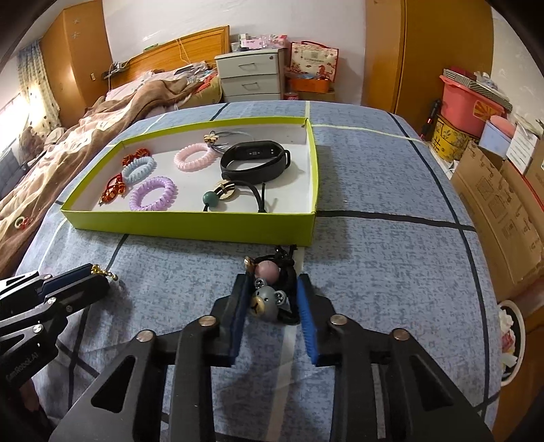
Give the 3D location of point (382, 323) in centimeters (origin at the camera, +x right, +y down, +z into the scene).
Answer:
(6.6, 5.6, 10.2)

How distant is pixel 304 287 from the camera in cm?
10.2

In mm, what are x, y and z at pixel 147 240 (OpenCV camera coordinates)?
(-103, 10, 153)

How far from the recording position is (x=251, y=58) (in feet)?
3.077

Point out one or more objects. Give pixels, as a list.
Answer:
- bed [85,136]

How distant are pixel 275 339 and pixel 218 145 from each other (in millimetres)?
199

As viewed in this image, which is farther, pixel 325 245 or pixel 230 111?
pixel 230 111

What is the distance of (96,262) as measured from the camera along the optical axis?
14.2 centimetres

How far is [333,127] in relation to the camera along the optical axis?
10.10 inches

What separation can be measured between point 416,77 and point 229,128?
951 mm

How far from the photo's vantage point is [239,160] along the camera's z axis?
20.9 cm

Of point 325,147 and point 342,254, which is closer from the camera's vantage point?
point 342,254

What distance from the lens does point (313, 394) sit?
0.270 feet

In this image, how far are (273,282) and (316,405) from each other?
75 millimetres

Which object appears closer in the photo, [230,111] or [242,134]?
[242,134]

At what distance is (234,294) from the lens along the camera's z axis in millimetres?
95

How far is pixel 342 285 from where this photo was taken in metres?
0.121

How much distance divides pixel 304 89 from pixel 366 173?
142.7 cm
